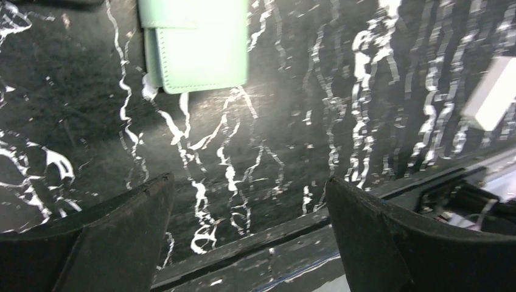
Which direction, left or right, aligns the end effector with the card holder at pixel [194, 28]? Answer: left
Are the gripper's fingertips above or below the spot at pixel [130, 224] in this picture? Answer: above
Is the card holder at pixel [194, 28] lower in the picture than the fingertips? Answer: no
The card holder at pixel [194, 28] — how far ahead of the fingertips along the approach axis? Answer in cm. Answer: 8.8
